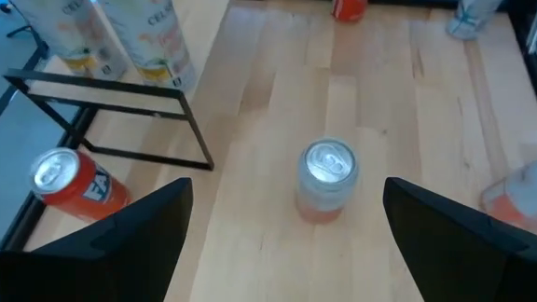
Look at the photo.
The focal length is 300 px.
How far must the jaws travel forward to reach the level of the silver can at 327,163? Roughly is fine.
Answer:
about 19 centimetres
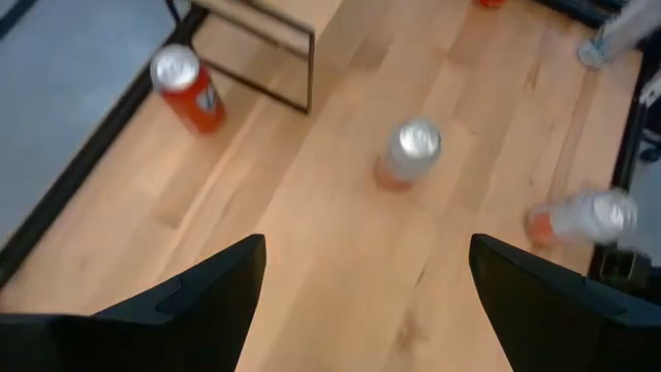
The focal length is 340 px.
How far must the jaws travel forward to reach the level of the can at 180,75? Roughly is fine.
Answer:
about 30 centimetres
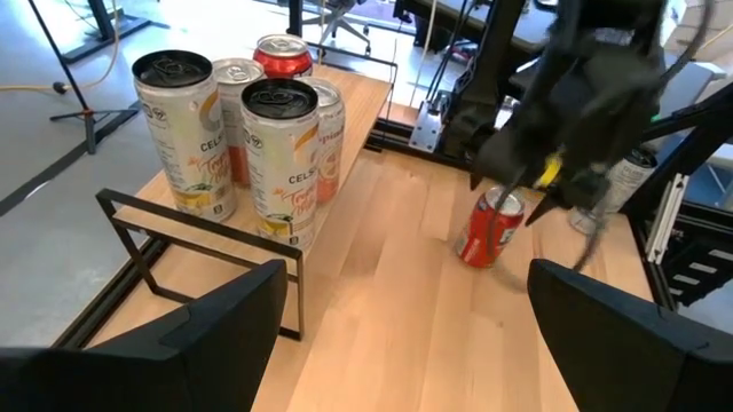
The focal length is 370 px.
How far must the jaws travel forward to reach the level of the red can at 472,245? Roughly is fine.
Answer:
about 39 centimetres
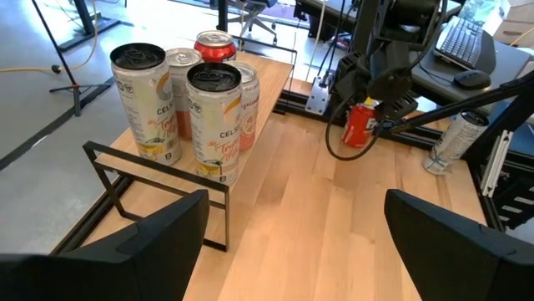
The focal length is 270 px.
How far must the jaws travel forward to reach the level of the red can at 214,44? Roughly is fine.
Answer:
about 32 centimetres
